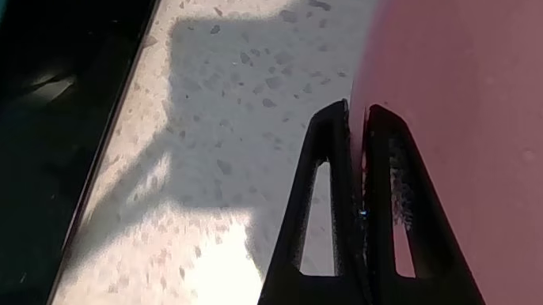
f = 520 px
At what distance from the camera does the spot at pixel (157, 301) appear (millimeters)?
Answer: About 167 mm
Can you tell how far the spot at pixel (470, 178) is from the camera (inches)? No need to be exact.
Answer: About 6 in
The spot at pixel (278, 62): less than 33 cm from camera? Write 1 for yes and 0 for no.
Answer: 1
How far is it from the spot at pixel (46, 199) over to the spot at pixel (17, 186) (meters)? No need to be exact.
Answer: About 0.01 m
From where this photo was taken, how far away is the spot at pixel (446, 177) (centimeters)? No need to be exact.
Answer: About 16 cm
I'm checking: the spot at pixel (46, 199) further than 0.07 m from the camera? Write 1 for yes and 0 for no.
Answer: 1
